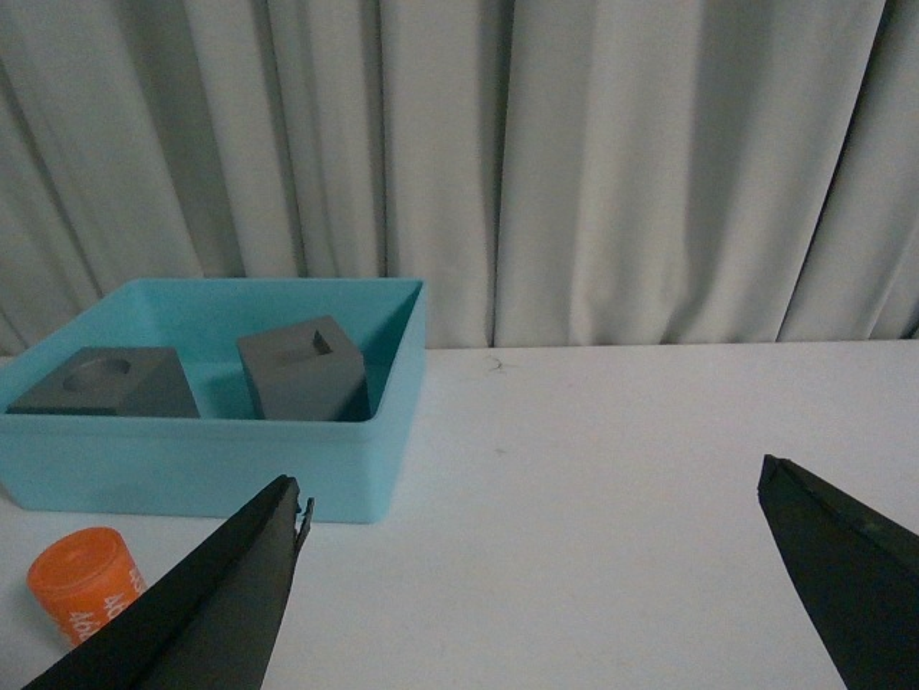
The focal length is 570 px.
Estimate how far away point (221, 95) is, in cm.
49.0
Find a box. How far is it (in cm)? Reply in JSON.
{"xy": [75, 463], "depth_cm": 42.0}
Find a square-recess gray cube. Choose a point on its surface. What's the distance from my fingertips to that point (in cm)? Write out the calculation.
Where the fingertips would meet: at (504, 480), depth ≈ 10.0 cm
Square-recess gray cube: at (305, 367), depth ≈ 47.6 cm
Forward = object depth − fingertip depth = 47.6 − 10.0 = 37.6 cm
Right of the fingertips ≈ -13.7 cm
Down from the fingertips ≈ -1.0 cm
Distance = √(forward² + right² + down²) = √(37.6² + (-13.7)² + (-1.0)²) = 40.0 cm
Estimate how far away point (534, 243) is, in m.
0.578
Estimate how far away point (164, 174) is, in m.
0.553
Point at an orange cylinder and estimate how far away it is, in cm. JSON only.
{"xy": [84, 578], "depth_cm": 30.3}
